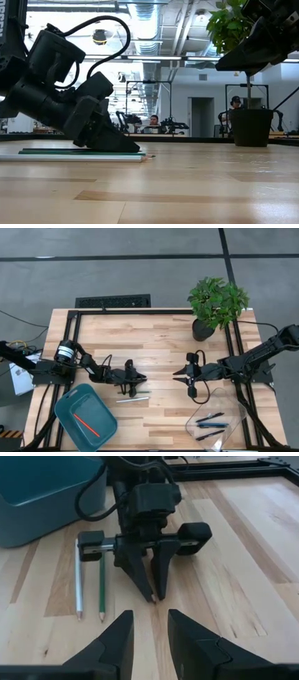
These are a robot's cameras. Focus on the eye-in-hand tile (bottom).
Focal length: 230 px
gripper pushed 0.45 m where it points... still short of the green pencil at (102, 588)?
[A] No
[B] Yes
[A] No
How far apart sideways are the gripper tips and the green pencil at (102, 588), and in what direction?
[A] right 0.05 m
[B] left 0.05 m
[B] left 0.05 m
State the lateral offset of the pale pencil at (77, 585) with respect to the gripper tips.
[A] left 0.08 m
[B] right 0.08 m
[A] left 0.08 m
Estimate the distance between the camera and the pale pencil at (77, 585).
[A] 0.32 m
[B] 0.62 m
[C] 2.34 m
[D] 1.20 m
[A] 0.32 m
